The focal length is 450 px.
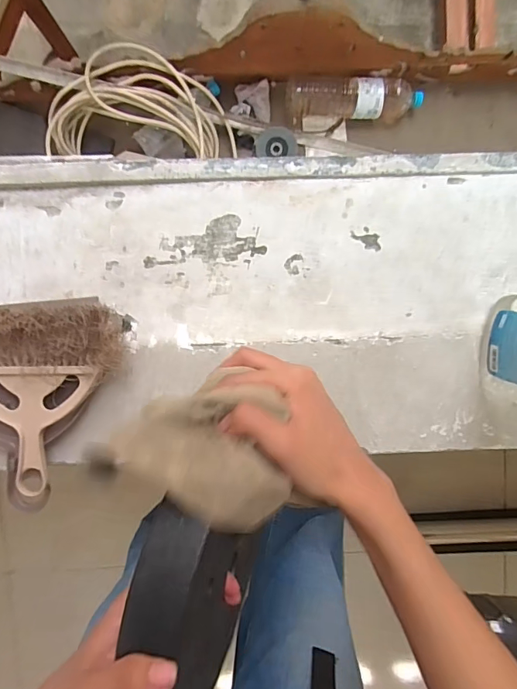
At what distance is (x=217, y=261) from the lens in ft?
1.432

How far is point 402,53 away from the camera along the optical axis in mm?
967

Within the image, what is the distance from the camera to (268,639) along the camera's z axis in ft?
1.709

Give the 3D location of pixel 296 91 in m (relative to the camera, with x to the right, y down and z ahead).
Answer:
(0.086, -0.568, 1.005)

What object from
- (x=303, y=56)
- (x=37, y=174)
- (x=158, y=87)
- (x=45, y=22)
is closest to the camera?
(x=37, y=174)

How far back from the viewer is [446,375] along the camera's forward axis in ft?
1.461

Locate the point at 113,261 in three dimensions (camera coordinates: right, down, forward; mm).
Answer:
(-141, -81, 435)

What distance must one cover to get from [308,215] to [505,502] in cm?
100.9

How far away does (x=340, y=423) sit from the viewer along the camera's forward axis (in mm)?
290

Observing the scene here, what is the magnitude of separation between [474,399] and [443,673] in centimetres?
25.4

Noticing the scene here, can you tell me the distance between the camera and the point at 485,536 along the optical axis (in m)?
1.112

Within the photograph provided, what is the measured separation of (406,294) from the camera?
0.438 metres

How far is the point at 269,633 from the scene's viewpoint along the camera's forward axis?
0.529 metres

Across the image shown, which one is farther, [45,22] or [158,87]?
[45,22]

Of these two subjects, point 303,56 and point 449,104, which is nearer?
point 303,56

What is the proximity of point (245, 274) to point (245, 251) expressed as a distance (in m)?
0.022

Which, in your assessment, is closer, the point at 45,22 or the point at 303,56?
the point at 303,56

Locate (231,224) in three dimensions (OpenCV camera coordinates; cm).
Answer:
(-2.6, -11.7, 43.5)

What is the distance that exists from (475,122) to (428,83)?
160mm

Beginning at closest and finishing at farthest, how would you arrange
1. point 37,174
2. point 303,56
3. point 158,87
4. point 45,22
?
point 37,174
point 303,56
point 158,87
point 45,22

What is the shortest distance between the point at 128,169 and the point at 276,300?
18.9 cm

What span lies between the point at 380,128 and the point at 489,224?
0.763 m

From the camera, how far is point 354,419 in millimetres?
448
